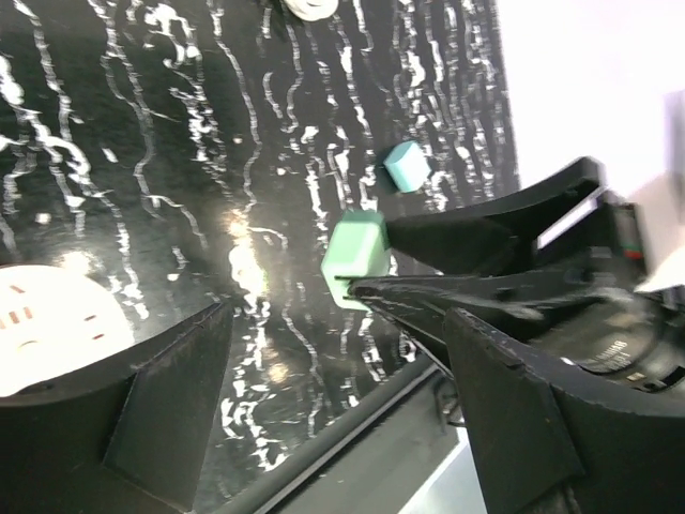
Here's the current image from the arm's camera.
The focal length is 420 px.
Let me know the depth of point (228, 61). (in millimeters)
346 mm

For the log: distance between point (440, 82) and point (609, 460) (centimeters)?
58.0 cm

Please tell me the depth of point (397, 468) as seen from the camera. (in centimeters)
49.7 cm

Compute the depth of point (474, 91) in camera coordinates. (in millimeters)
625 mm

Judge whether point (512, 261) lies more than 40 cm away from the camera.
no

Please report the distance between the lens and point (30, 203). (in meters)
0.254 m

